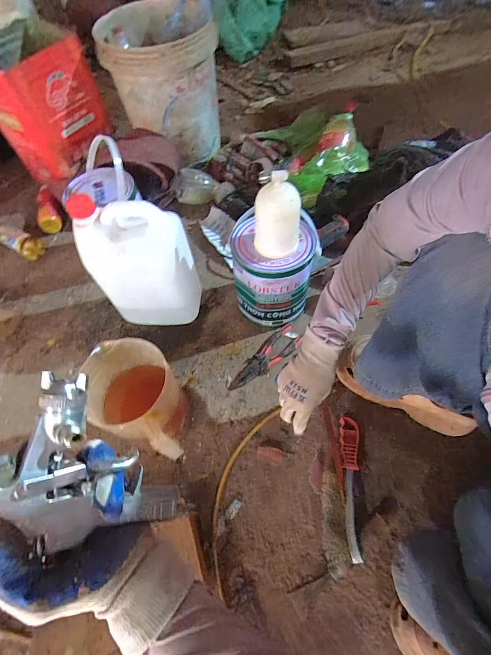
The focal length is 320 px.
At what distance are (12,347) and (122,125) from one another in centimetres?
91.2

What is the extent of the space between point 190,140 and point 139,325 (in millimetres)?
601

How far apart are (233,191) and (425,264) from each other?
2.284ft

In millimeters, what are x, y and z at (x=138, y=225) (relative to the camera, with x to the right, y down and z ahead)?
(-184, -177, 557)

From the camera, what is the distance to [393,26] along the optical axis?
4.655 feet

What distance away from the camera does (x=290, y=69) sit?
4.552 feet

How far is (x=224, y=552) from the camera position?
0.53 meters

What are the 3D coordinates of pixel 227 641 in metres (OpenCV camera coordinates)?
(-0.013, 0.231, 0.237)

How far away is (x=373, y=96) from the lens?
43.57 inches

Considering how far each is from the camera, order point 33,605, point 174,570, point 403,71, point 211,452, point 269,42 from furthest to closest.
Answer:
point 269,42
point 403,71
point 211,452
point 174,570
point 33,605

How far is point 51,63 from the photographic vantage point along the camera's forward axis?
2.594 feet

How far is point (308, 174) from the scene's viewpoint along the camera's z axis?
32.11 inches

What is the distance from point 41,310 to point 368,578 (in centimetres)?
88.0

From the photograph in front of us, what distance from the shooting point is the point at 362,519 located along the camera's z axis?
1.791ft

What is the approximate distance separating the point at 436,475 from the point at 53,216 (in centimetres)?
111.6

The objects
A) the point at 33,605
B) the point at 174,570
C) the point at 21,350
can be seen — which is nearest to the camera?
the point at 33,605

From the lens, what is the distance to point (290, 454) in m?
0.60

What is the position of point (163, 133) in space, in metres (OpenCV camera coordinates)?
(-0.243, -0.575, 0.957)

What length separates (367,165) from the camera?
883 millimetres

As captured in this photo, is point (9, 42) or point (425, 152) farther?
point (9, 42)

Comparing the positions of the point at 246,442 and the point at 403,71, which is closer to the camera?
the point at 246,442

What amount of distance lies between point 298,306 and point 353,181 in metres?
0.34

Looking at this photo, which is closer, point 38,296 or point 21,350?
point 21,350
